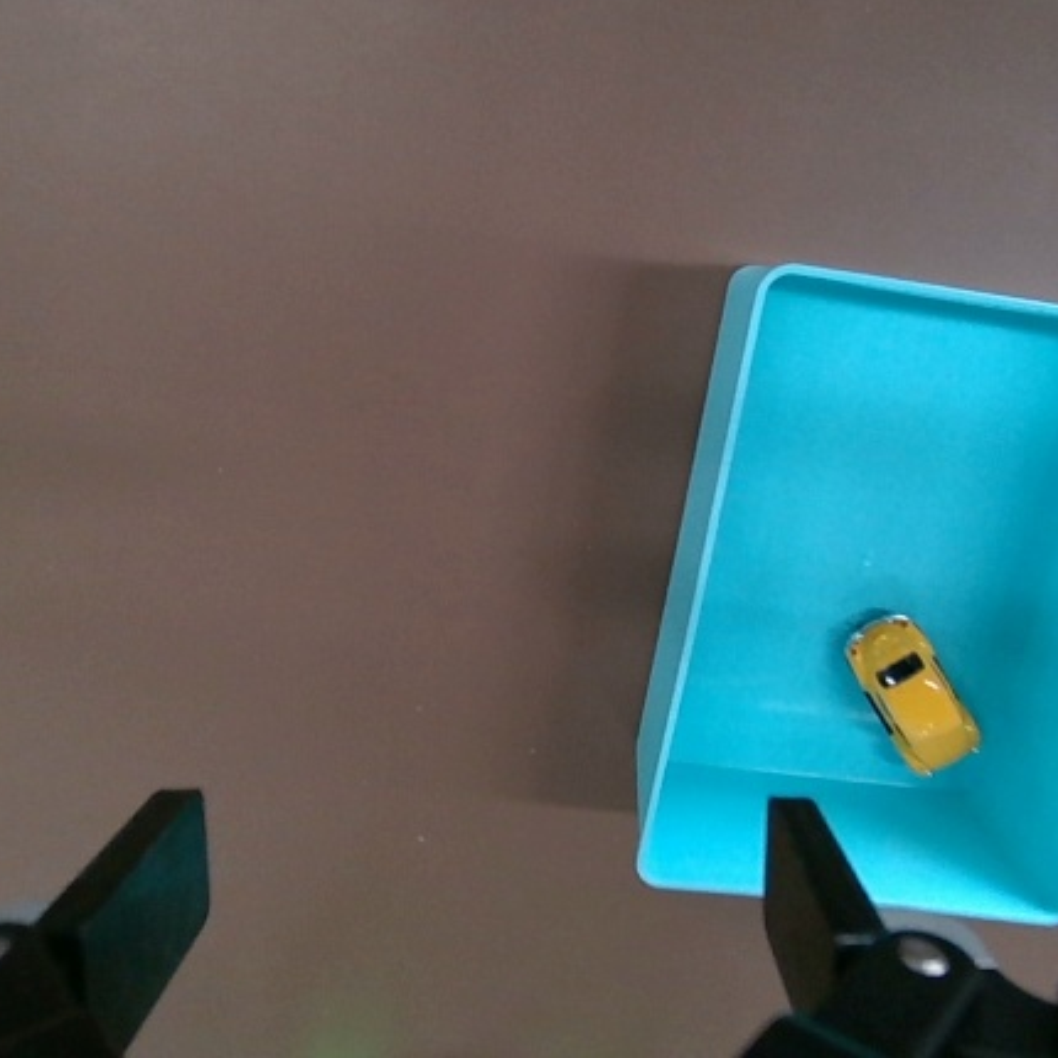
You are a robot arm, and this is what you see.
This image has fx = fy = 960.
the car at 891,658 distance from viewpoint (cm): 53.1
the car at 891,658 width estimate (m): 0.042
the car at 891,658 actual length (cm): 9.6
